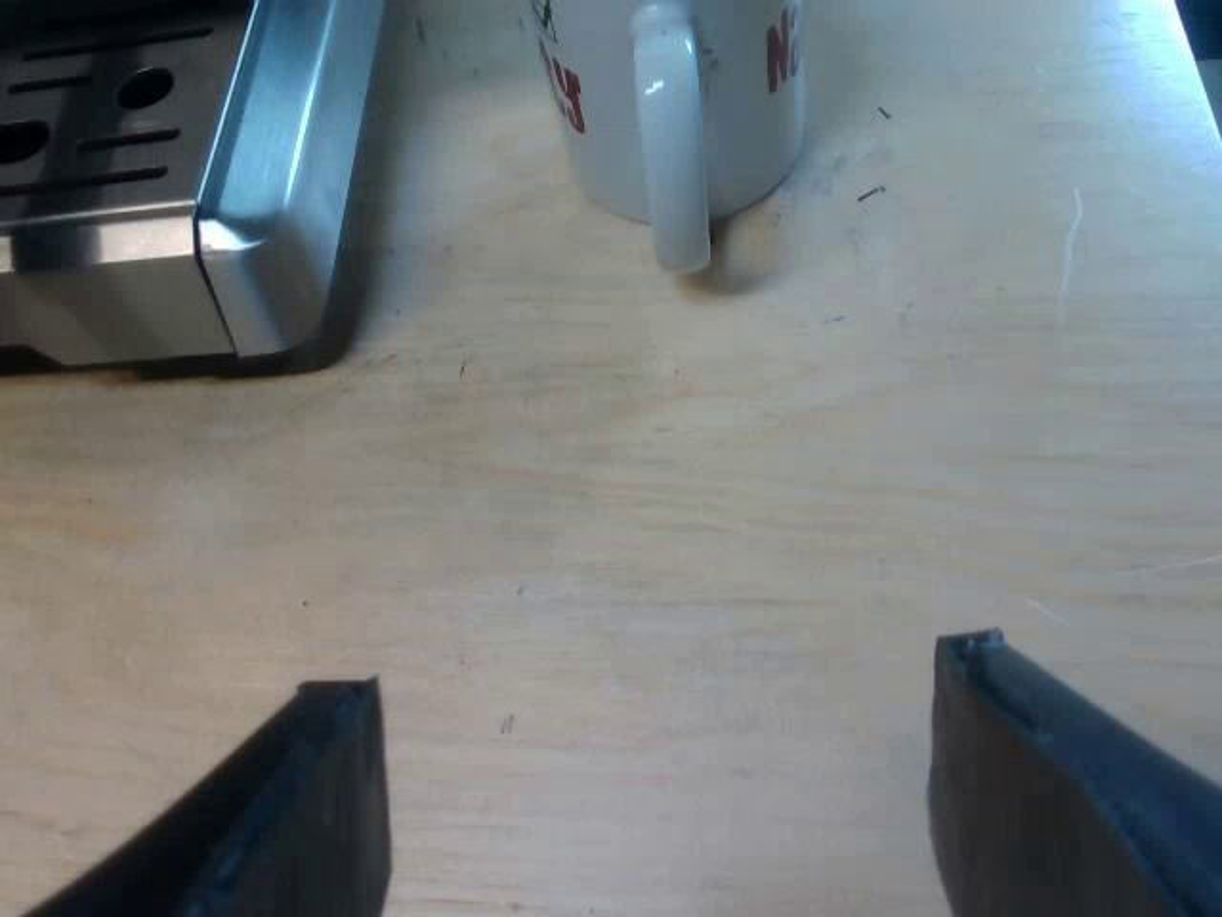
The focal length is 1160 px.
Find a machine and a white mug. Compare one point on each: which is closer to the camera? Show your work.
Machine: pixel (268, 172), depth ≈ 34.2 cm
White mug: pixel (669, 96), depth ≈ 30.2 cm
Compare the depths: 30.2 < 34.2
Closer: white mug
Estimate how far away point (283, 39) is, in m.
0.37
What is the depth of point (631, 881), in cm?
27.3
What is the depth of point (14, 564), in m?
0.35
